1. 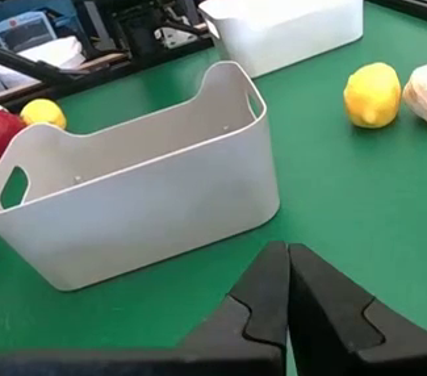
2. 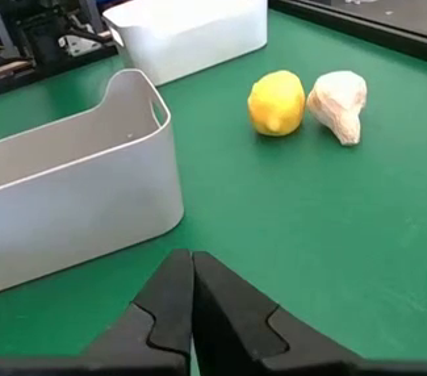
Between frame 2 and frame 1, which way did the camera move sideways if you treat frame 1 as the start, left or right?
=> Right.
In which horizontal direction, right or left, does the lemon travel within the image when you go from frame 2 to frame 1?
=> Right.
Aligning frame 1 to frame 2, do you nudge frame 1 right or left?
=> Left.
